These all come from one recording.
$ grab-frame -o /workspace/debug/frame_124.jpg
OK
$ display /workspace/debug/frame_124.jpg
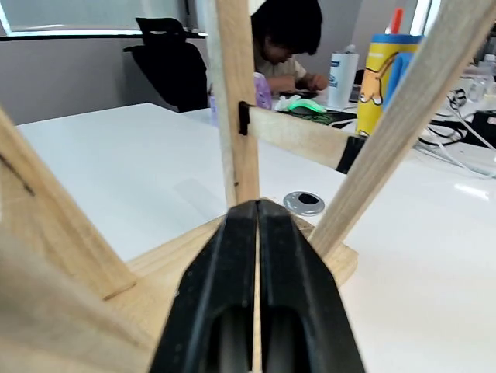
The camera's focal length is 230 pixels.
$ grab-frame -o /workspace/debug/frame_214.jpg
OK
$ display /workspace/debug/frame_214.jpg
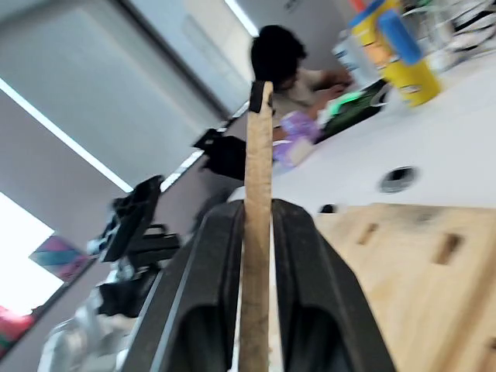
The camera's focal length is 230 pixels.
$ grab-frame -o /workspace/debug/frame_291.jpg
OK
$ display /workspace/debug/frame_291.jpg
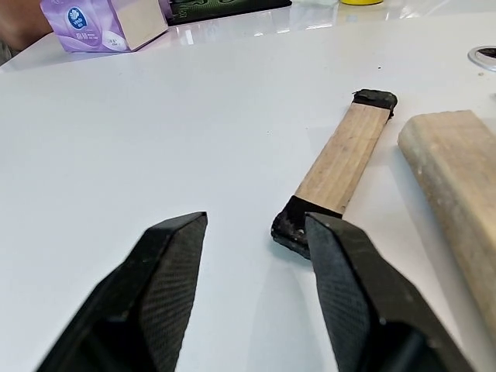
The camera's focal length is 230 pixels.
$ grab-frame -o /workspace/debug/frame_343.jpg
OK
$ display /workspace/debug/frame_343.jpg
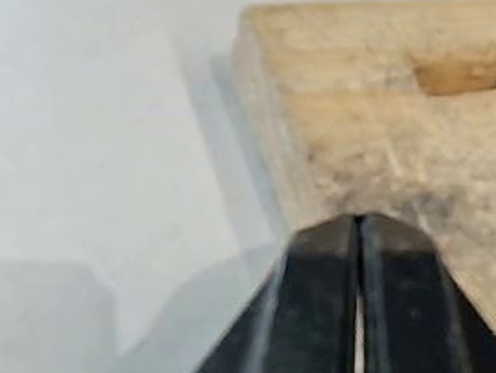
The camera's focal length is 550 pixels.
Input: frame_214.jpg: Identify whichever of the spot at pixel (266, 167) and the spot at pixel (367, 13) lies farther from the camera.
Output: The spot at pixel (367, 13).
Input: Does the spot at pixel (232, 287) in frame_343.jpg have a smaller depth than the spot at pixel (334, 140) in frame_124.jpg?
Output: Yes.
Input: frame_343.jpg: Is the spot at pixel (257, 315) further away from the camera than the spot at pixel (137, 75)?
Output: No.
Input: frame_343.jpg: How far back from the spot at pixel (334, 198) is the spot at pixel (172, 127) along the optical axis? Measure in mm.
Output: ~33 millimetres.
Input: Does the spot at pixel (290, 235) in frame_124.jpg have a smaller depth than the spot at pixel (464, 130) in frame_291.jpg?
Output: Yes.
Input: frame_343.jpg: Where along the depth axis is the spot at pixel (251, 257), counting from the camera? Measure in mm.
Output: ~117 millimetres.
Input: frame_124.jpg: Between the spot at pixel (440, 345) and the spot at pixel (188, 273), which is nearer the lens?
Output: The spot at pixel (188, 273).
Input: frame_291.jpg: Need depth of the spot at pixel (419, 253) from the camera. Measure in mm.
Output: ~107 millimetres.
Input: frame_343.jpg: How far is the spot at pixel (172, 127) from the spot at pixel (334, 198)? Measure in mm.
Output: ~49 millimetres.
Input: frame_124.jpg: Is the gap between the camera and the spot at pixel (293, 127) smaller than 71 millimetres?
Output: No.
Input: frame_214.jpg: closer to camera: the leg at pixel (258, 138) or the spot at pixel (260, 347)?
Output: The spot at pixel (260, 347).
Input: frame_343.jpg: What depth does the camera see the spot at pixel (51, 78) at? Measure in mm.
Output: ~139 millimetres.
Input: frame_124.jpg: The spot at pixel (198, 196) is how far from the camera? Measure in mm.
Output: ~353 millimetres.
